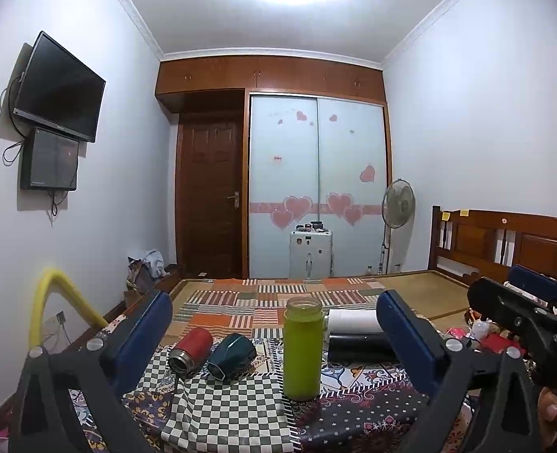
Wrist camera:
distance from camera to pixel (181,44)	1.949m
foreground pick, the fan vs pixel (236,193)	The fan
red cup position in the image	(191,350)
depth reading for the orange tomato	Not in view
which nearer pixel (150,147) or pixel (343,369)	Pixel (343,369)
